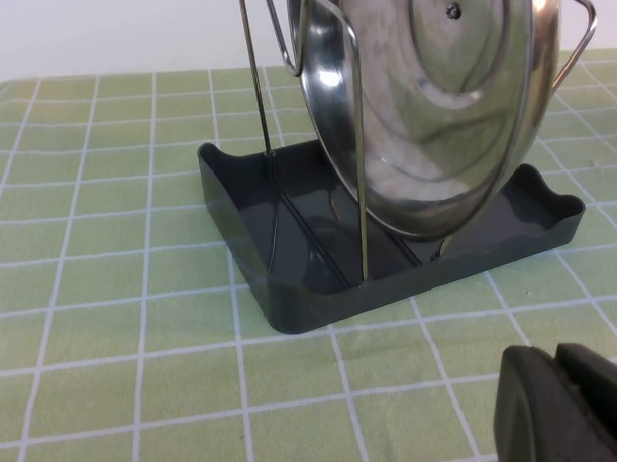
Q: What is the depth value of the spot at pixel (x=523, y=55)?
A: Around 24.0 centimetres.
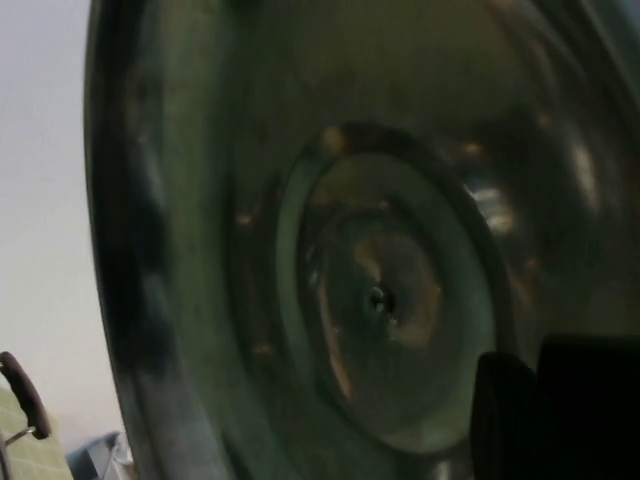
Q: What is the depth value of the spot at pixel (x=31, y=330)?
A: Around 83.7 centimetres.
